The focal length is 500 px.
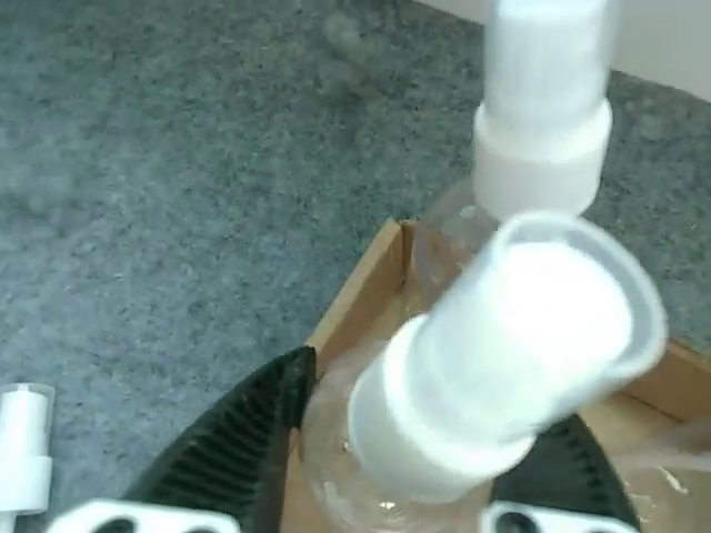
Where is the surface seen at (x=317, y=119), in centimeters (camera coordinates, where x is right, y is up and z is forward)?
(-2.4, 7.0, 23.6)

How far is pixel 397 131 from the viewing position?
0.23 m

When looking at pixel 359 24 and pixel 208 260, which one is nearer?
pixel 208 260

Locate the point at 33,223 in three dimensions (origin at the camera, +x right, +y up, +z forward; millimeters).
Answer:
(-140, 18, 211)

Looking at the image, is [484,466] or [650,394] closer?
[484,466]

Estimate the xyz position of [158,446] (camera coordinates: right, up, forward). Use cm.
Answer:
(-7.3, -6.3, 17.5)

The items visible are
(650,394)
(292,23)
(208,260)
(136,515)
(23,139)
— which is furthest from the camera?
(292,23)

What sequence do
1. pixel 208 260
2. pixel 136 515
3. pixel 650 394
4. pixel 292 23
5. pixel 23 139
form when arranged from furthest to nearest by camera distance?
1. pixel 292 23
2. pixel 23 139
3. pixel 208 260
4. pixel 650 394
5. pixel 136 515

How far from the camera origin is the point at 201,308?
19.6 cm

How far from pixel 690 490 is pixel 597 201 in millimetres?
116

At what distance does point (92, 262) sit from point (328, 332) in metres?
0.11

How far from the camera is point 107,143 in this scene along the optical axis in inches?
8.97

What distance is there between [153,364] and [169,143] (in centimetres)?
10.2

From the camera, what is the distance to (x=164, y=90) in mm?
241

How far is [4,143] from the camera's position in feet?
0.74

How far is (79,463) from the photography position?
0.17 metres

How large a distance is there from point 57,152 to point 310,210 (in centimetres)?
11.8

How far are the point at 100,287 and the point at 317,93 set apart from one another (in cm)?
13.0

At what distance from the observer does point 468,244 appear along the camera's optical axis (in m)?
0.10

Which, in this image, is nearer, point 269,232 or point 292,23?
point 269,232

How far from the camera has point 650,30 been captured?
227 mm

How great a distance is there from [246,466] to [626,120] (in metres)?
0.23

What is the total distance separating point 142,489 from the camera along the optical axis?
7.5 centimetres
